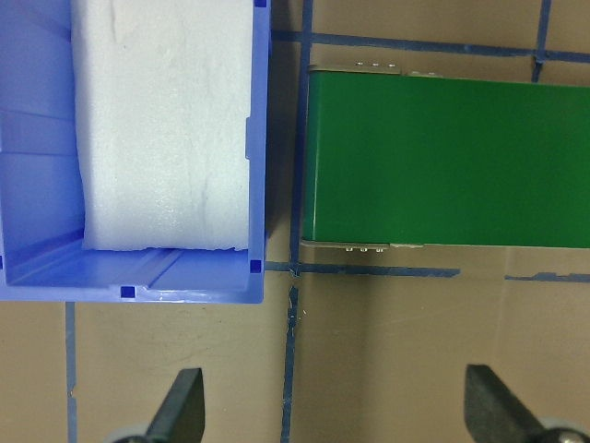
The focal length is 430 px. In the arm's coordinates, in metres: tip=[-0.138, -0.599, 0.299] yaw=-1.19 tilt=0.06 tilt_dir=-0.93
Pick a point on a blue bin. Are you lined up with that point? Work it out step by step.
Blue bin: pixel (46, 265)
Spot straight below the gripper: (295, 248)
Gap right in the picture ≈ -0.216 m
Gap up in the picture ≈ 0.006 m, after correcting for the viewing angle (in raw pixels, the point is below the landing spot)
Picture right, in the arm's axes = (cos(yaw), sin(yaw)) = (cos(-1.19), sin(-1.19)) = (0.372, -0.928)
Picture up, in the arm's axes = (-sin(yaw), cos(yaw)) = (0.928, 0.372)
Move = gap right × picture right + gap up × picture up = -0.216 × (0.372, -0.928) + 0.006 × (0.928, 0.372) = (-0.075, 0.203) m
New position = tip + move = (-0.138, -0.599) + (-0.075, 0.203) = (-0.213, -0.396) m
Distance to move = √((-0.075)² + 0.203²) = 0.216 m
Lined up (within 0.02 m)? 0.216 ≥ 0.02, so no
